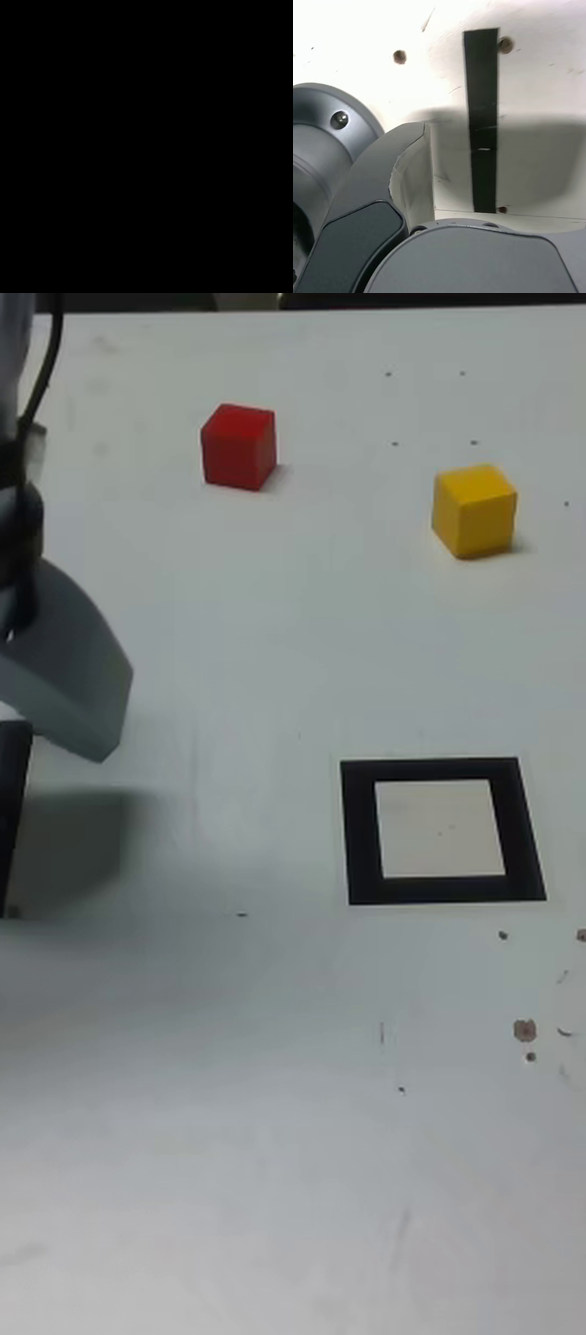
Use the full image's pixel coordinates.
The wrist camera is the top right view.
> What is the depth value of point (x=326, y=113)?
16 cm
> Tell me which of the black strip near (x=482, y=116) and point (x=464, y=32) sits nearer to the lens.
point (x=464, y=32)
> which is nearer, point (x=520, y=270) or point (x=479, y=76)
point (x=520, y=270)
> What's the distance to point (x=379, y=189) from the camera position?
8 cm
> What's the depth to point (x=501, y=219)?
22 cm
> Estimate how far the black strip near (x=482, y=116) lies from point (x=520, y=270) in the physical scene.
12 cm
> How far does the camera sit from point (x=447, y=17)?
13 cm
